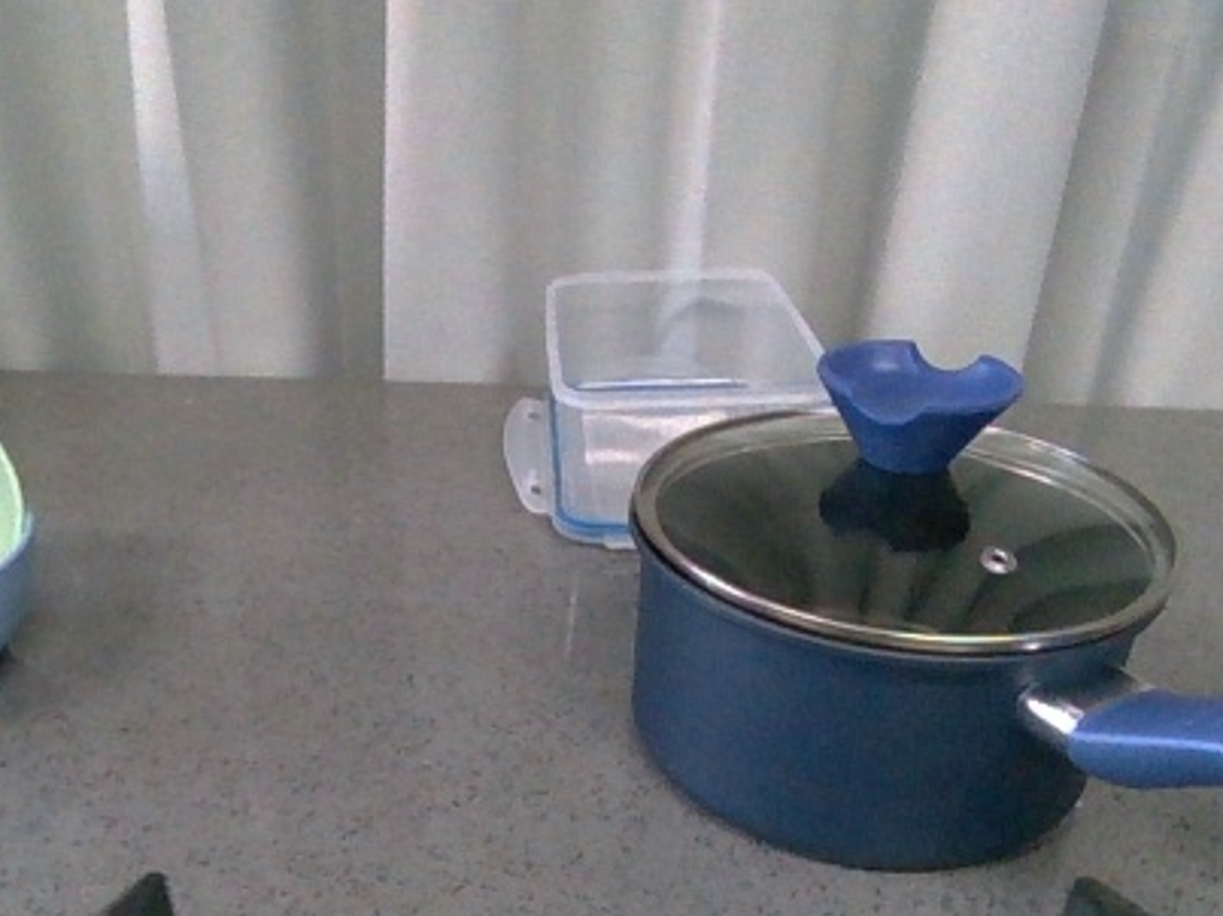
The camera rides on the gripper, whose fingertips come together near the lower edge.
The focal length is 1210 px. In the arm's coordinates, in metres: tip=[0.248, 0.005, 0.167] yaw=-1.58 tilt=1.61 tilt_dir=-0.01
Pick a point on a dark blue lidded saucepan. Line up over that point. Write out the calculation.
Dark blue lidded saucepan: at (902, 647)
Going straight down, the gripper lands: below the image
Gap right in the image ≈ 0.101 m
Gap up in the image ≈ 0.217 m
Image right, in the arm's axes = (cos(yaw), sin(yaw)) = (cos(-1.58), sin(-1.58)) = (-0.009, -1.000)
Image up, in the arm's axes = (-sin(yaw), cos(yaw)) = (1.000, -0.009)
Move = gap right · image right + gap up · image up = 0.101 · (-0.009, -1.000) + 0.217 · (1.000, -0.009) = (0.216, -0.103) m
Goal = tip + move = (0.248, 0.005) + (0.216, -0.103) = (0.464, -0.098) m
Distance to move = √(0.216² + (-0.103)²) = 0.239 m
Lined up to begin with (within 0.02 m)? 0.239 ≥ 0.02, so no
